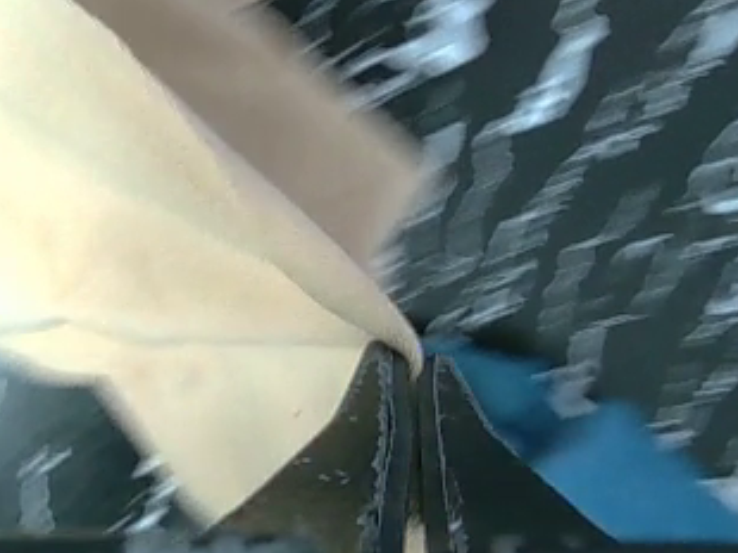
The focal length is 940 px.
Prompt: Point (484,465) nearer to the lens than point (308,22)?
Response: yes

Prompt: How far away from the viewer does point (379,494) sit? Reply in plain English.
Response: Point (379,494) has a depth from the camera of 8.9 cm.

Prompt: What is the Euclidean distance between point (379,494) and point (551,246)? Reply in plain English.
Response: The distance separating point (379,494) and point (551,246) is roughly 33.0 cm.

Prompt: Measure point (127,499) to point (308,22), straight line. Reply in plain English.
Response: The 3D distance between point (127,499) and point (308,22) comes to 20.3 cm.

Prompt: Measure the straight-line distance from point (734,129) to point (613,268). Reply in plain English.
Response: The straight-line distance between point (734,129) and point (613,268) is 8.6 cm.

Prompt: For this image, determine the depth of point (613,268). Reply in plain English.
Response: As far as I can tell, point (613,268) is 41.8 cm from the camera.

